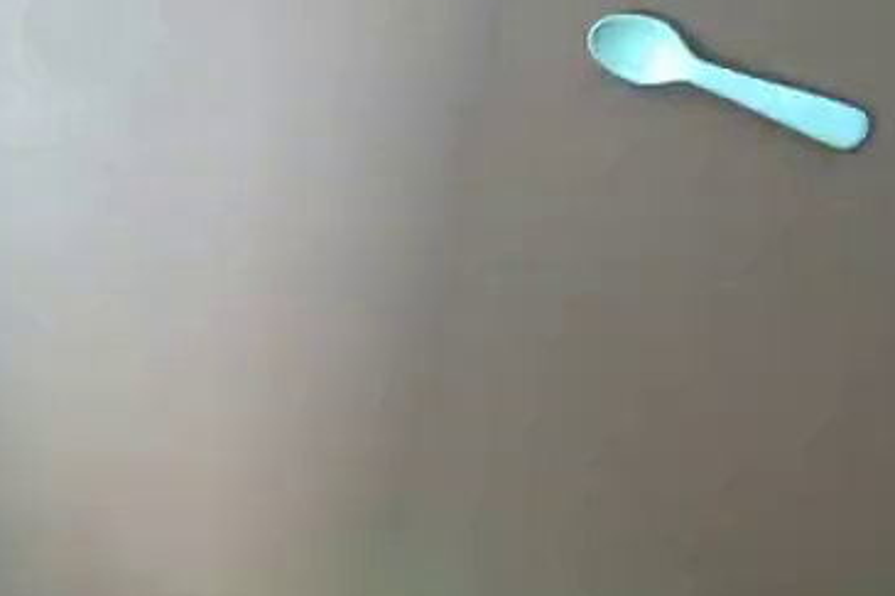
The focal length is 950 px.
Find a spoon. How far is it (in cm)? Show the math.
Position in the image: (729, 89)
Edges: (588, 31), (872, 125)
Span in the image = sqrt((872 - 588)**2 + (125 - 31)**2) = 299 px
Actual span ~ 16.0 cm
Depth = focal length * actual span / span in the image = 950 * 16.0 / 299 = 50.8 cm
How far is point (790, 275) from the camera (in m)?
0.545
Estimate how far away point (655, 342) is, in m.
0.569
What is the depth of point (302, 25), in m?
0.505
